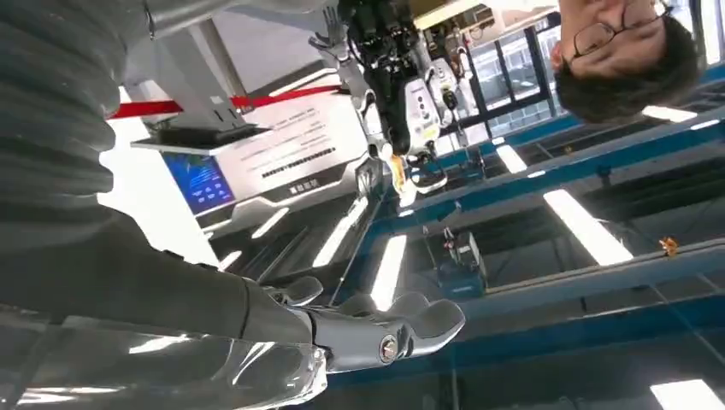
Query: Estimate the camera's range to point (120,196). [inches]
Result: 126.4 inches
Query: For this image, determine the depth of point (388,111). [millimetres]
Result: 2064 millimetres
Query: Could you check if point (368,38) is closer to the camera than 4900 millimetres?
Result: yes
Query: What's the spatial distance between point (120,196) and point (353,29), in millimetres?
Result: 2547 millimetres
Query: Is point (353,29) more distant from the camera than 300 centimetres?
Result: no
